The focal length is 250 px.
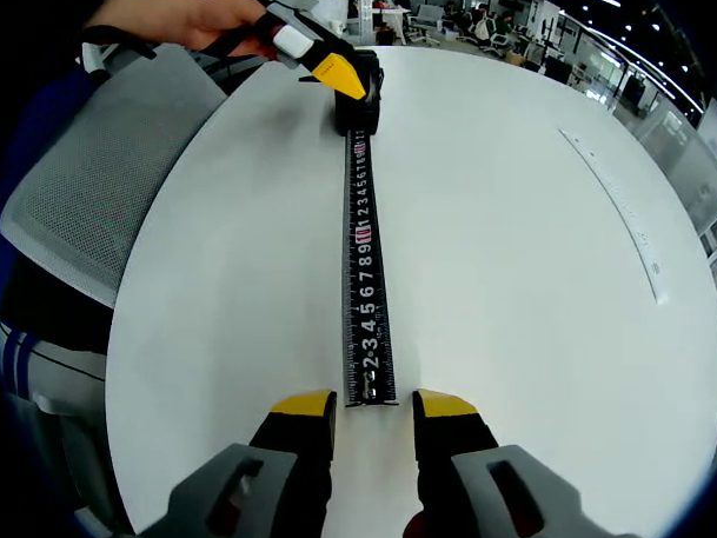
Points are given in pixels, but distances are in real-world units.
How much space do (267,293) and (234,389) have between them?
67 mm

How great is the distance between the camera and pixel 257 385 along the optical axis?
0.430 feet

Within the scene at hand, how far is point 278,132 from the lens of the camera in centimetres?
25.1

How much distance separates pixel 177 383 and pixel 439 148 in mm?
303

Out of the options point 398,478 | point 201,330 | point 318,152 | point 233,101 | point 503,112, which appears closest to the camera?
point 398,478

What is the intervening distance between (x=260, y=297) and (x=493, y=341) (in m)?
0.153

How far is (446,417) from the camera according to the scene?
76 mm

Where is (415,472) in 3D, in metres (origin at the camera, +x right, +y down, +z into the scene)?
(0.031, 0.114, 0.103)

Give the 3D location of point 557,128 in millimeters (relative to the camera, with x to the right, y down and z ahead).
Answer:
(318, -230, 260)

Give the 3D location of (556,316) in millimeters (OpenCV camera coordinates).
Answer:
(142, 33, 136)

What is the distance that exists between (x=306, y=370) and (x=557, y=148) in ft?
1.260

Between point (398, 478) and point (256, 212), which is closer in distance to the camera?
point (398, 478)

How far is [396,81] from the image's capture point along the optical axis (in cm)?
31.2

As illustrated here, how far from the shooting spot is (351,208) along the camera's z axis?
173 mm

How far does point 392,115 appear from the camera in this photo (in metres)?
0.252

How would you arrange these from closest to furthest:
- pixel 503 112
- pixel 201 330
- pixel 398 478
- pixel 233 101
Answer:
pixel 398 478 → pixel 201 330 → pixel 503 112 → pixel 233 101

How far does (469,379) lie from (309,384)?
0.093 metres

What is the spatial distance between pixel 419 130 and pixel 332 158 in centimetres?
10.2

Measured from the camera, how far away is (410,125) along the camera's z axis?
24.0 cm

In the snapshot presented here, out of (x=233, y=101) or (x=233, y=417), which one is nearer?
(x=233, y=417)

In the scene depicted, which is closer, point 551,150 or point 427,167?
point 427,167

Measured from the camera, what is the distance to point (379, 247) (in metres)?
0.154

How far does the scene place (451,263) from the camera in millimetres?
161
